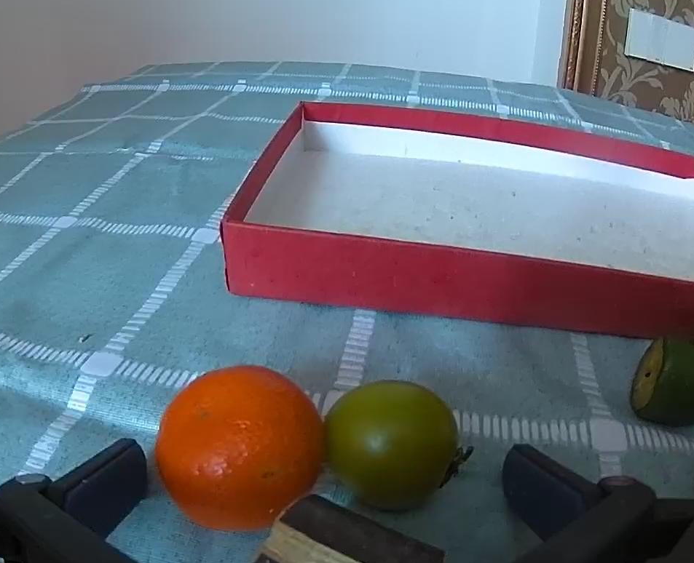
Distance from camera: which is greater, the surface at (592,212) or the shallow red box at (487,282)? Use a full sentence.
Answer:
Seen from the camera, of the surface at (592,212) and the shallow red box at (487,282) the further one is the surface at (592,212).
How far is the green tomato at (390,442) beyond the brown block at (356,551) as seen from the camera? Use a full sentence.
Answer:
From the viewpoint, the green tomato at (390,442) is farther than the brown block at (356,551) by approximately 3.0 centimeters.
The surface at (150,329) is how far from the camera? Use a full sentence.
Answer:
Measured from the camera, the surface at (150,329) is 20.2 centimeters away.
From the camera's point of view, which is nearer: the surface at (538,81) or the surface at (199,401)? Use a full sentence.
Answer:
Comparing the surface at (538,81) and the surface at (199,401), the smaller distance from the camera belongs to the surface at (199,401).
